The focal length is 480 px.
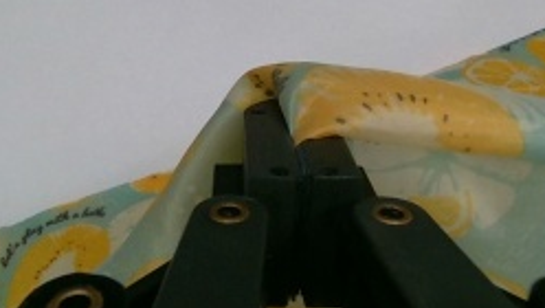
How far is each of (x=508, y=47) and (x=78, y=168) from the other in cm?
24.5

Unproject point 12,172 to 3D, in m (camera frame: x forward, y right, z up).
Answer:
(0.232, -0.130, -0.009)

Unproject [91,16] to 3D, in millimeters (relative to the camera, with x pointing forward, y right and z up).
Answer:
(277, -108, 82)

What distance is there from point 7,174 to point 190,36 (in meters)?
0.123

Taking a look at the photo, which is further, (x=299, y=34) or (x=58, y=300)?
(x=299, y=34)

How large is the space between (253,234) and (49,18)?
10.23 inches

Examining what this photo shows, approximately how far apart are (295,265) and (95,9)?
246mm

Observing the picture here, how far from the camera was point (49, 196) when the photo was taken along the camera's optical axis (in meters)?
0.228

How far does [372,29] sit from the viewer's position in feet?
0.923

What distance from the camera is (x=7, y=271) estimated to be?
19.6 cm

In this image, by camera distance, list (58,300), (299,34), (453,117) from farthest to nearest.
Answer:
(299,34) > (453,117) > (58,300)

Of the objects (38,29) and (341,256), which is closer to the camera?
(341,256)

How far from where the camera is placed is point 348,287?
8.0 centimetres

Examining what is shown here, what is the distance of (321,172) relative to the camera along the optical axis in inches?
3.30

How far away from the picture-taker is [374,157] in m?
0.116

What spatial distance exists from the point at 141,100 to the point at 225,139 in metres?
0.152

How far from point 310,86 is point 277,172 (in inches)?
0.98

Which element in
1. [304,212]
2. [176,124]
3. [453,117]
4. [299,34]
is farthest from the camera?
[299,34]

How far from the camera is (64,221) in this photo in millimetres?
211

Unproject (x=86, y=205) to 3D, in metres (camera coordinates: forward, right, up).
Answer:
(0.219, -0.087, -0.024)

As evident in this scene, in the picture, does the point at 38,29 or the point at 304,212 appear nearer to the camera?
the point at 304,212

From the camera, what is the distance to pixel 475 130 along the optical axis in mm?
112

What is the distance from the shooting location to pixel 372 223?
0.073m
